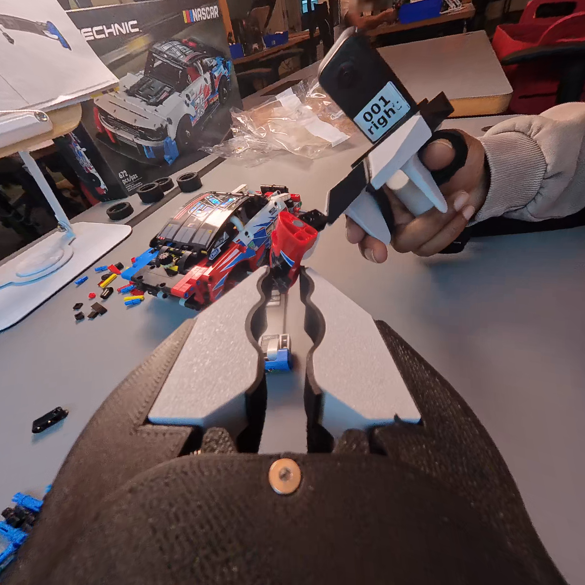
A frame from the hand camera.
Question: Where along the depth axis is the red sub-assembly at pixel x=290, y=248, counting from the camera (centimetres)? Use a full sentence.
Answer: The distance between the lens and the red sub-assembly at pixel x=290, y=248 is 13.0 centimeters.

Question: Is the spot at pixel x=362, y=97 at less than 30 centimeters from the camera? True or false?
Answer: True

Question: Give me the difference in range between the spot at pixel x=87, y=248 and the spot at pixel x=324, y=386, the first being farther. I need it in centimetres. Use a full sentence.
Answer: Seen from the camera, the spot at pixel x=87, y=248 lies further off than the spot at pixel x=324, y=386 by about 33.1 centimeters.

